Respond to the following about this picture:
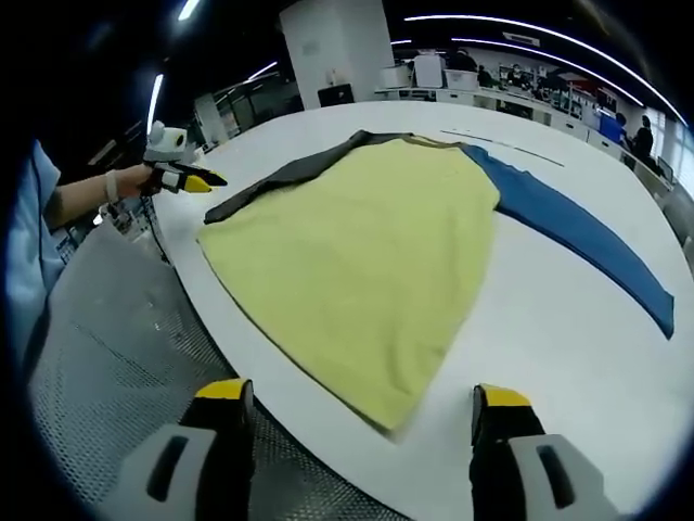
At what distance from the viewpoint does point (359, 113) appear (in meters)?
0.70

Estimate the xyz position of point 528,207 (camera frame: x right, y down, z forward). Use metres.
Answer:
(0.201, -0.083, 0.209)

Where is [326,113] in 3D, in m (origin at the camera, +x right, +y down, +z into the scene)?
(-0.148, -0.754, 0.850)

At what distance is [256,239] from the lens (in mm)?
246

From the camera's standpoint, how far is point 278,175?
0.35m

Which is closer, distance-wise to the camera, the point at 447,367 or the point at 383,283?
the point at 447,367

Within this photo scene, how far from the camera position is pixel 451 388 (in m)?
0.12

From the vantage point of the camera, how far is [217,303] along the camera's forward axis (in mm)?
198

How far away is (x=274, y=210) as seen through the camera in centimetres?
27.9

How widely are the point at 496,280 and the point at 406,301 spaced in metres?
0.08

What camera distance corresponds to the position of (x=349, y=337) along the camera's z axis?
0.15 m

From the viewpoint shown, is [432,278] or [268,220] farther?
[268,220]

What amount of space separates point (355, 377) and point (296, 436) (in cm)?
5.5

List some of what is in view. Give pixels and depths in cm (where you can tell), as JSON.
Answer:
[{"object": "dark sleeve", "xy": [288, 175], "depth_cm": 33.5}, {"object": "blue sleeve", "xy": [574, 233]}]

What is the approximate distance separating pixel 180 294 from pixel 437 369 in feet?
0.96

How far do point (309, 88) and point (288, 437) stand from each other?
3.36 meters

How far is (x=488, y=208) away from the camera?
0.21 metres

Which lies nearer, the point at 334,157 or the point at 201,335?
the point at 201,335
